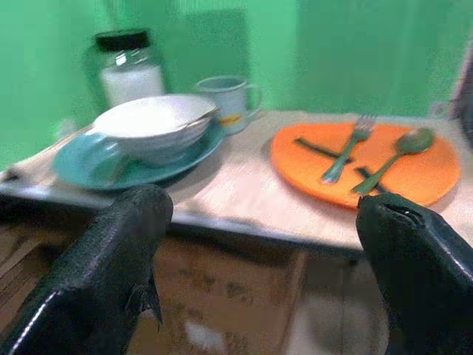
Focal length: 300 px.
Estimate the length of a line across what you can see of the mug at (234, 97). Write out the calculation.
Actual size ≈ 9.3 cm
Edge pixels: (220, 76), (250, 121)
Size in pixels = √((250 - 220)² + (121 - 76)²) = 54 px
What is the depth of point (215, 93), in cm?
45.5
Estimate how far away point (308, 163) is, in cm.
39.8
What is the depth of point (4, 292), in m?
0.496
